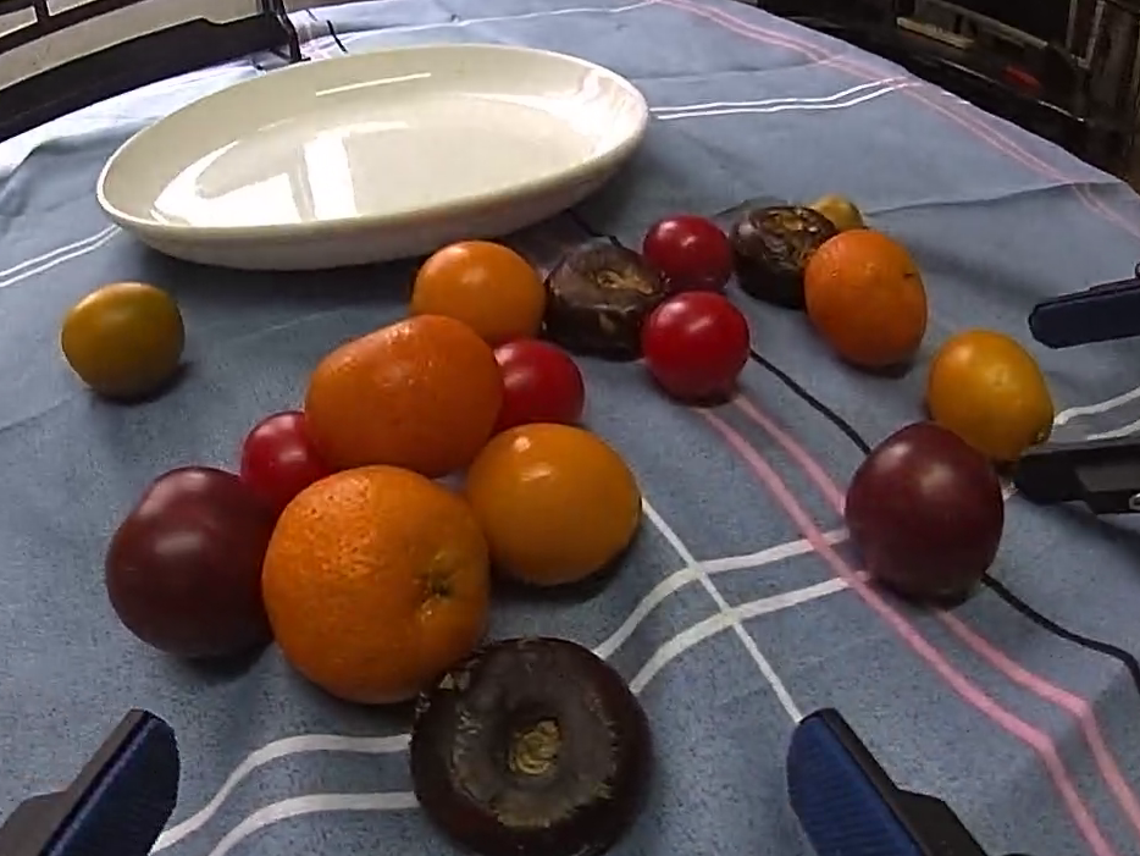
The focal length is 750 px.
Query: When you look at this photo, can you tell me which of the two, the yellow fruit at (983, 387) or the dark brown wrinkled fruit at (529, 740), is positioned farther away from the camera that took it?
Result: the yellow fruit
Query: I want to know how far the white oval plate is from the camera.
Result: approx. 33.7 cm
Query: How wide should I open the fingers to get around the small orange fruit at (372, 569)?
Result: approx. 4.2 cm
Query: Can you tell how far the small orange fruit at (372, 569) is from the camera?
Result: approx. 12.6 cm
